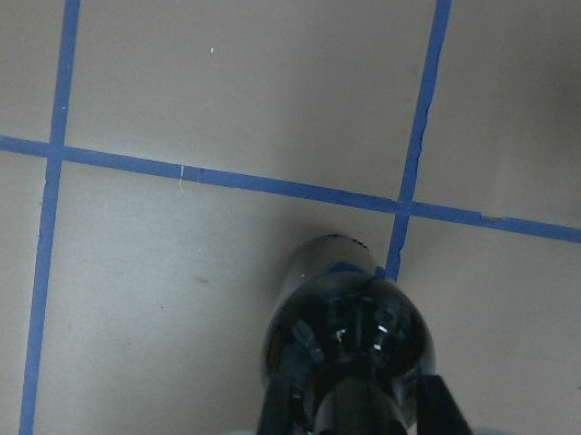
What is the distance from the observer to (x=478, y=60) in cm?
33.4

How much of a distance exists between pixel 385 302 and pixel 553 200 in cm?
21.0

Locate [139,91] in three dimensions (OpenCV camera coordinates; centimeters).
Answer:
(-10.1, -8.5, 34.6)

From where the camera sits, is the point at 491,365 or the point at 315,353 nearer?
the point at 315,353

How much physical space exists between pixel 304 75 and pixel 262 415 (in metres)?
0.26

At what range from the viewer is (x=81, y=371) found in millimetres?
370

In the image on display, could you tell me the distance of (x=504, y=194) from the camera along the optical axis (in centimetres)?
34.3

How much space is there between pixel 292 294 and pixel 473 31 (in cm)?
23.0

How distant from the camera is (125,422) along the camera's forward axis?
37.3 cm

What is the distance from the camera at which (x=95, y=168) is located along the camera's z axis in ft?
1.16

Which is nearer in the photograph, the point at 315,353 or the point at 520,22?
the point at 315,353

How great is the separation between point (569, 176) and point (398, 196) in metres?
0.12

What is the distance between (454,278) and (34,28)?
0.33m

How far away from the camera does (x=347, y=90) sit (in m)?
0.34

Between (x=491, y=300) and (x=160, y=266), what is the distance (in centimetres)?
23.5

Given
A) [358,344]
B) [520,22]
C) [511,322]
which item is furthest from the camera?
[511,322]

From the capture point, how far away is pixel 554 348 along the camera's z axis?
0.35 m

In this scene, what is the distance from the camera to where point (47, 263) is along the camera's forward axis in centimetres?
36.3

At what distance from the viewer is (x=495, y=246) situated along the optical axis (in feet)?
1.14

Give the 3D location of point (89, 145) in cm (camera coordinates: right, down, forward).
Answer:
(-13.7, -4.9, 35.2)

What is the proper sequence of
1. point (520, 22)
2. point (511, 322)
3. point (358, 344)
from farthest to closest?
point (511, 322), point (520, 22), point (358, 344)

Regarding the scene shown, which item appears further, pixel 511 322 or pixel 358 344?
pixel 511 322

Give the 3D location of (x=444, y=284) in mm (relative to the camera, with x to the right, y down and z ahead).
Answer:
(109, 47, 351)
